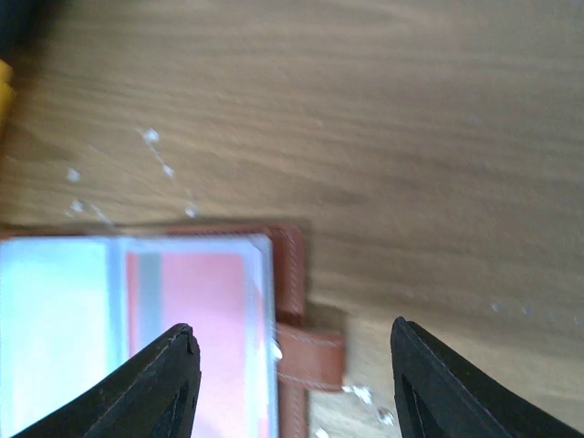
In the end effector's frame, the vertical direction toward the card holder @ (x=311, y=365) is down.
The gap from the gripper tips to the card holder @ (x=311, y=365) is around 0.041m.
